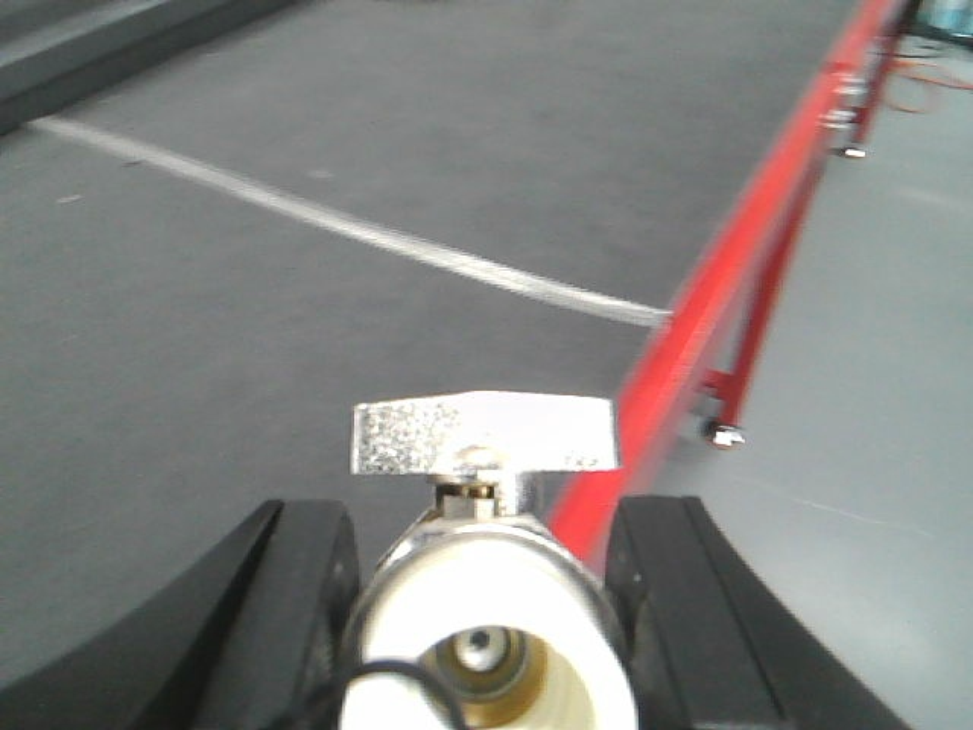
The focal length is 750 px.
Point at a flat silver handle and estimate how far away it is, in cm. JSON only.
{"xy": [484, 434], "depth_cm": 12.0}
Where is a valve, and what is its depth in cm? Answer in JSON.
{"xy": [484, 624], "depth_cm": 9.4}
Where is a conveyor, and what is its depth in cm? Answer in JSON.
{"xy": [230, 320], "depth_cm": 65.4}
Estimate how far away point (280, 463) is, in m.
0.528
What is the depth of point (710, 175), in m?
0.795
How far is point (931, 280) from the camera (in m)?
2.333
